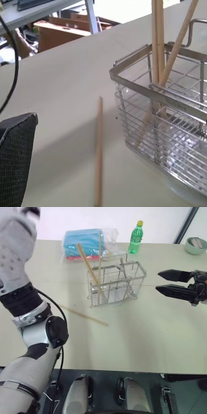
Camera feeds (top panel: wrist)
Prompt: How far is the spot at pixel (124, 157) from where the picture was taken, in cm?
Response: 36.2 cm.

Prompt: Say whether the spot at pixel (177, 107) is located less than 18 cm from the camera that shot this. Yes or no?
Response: No.

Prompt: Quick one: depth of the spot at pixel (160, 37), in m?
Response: 0.321 m.

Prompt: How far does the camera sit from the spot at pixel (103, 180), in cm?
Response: 33.6 cm.

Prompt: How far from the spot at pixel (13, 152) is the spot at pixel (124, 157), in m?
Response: 0.301 m.

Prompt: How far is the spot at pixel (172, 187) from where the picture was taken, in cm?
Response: 30.9 cm.

